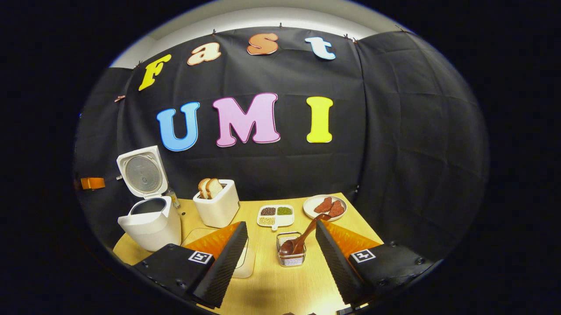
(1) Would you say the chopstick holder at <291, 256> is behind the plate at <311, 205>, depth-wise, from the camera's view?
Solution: Nope.
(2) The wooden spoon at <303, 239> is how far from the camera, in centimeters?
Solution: Depth: 29.4 cm.
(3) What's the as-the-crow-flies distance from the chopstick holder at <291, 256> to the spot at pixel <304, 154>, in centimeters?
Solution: roughly 60.6 cm
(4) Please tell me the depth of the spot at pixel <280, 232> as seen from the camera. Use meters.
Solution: Maybe 0.462 m.
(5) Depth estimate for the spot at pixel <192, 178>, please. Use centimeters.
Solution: Around 72.4 cm.
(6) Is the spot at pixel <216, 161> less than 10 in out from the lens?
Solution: Nope.
